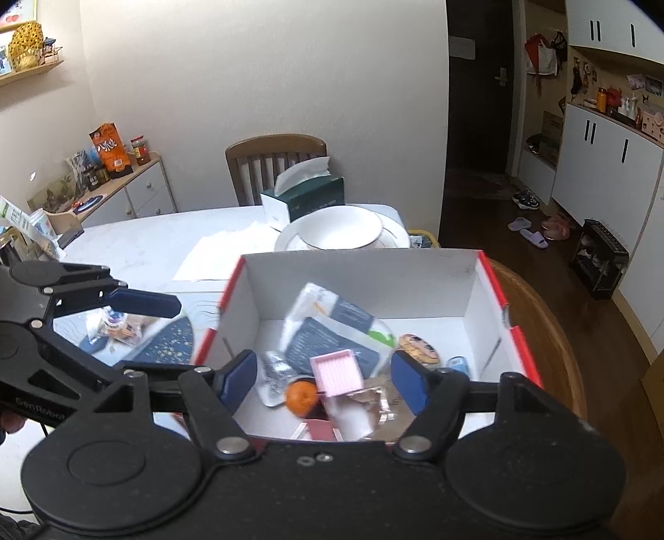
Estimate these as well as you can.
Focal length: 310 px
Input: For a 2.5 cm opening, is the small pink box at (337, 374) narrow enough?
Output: No
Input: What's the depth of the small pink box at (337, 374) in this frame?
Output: About 29.8 cm
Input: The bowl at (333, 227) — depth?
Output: About 44.3 cm
